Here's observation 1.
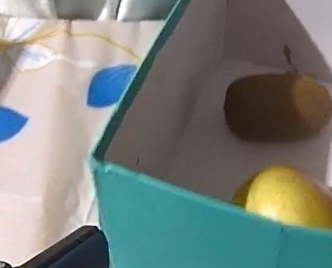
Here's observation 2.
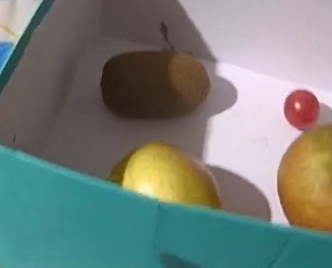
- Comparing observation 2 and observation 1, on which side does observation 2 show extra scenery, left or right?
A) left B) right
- B
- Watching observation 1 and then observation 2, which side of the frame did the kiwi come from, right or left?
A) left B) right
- B
